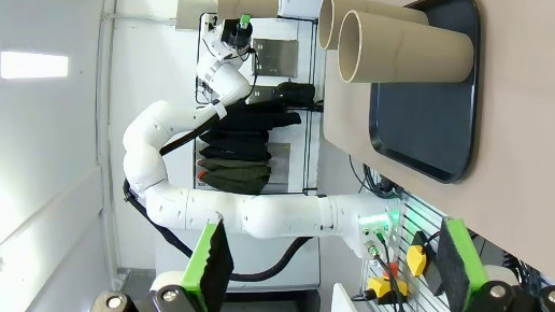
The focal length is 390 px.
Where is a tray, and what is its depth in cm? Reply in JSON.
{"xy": [421, 122], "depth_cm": 60.3}
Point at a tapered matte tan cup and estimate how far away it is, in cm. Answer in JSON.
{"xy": [382, 48], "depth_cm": 42.0}
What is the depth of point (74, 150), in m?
3.03
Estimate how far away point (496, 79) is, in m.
0.43
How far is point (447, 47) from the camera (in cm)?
45.0
